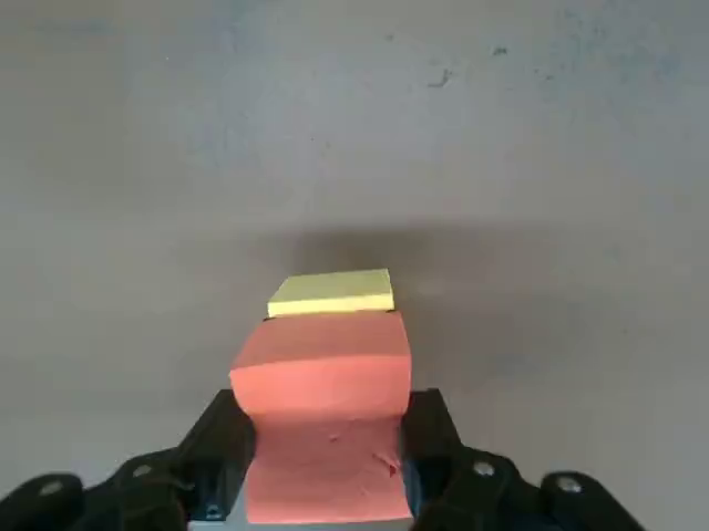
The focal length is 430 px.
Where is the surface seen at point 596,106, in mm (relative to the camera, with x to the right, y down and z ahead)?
(136, -94, 243)

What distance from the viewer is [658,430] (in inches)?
11.21

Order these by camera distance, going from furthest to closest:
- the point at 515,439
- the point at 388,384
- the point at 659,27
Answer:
the point at 515,439
the point at 659,27
the point at 388,384

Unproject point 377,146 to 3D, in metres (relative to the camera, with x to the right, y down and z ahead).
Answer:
(0.011, -0.072, 0.248)

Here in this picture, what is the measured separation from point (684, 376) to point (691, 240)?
0.090 m

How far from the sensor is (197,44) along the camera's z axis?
0.238 m

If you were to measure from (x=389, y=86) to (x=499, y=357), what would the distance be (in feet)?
0.588

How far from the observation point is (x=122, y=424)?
0.287m

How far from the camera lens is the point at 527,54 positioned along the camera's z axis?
23.7 centimetres

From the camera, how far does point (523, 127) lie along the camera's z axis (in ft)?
0.805

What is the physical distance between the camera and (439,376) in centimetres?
27.7

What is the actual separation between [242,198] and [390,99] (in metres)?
0.104

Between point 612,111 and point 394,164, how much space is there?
0.418ft

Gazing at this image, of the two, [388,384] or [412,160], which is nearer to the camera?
[388,384]

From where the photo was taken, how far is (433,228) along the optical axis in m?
0.258

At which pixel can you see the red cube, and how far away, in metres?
(325, 409), 0.127 metres

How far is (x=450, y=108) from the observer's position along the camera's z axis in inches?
9.60

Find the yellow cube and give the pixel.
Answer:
[334,292]

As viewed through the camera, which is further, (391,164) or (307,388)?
(391,164)
